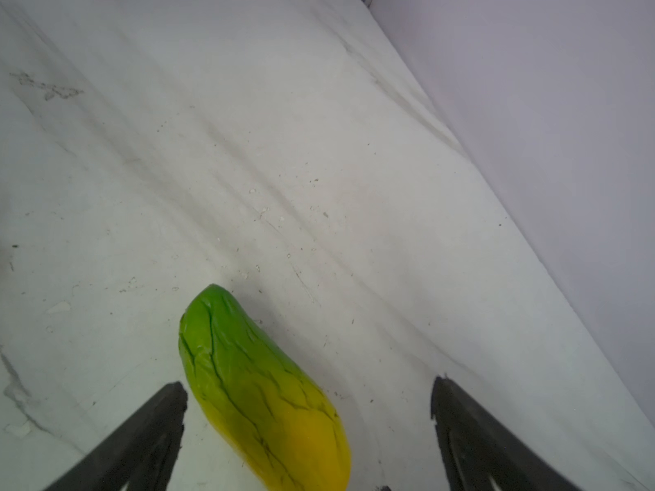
The point at column 89, row 172 has a depth from the camera of eighteen centimetres.
Of the point at column 526, row 59 and the point at column 98, row 225, the one sitting further away is the point at column 526, row 59.
Looking through the camera, the point at column 308, row 115 is about twenty-nine centimetres away.
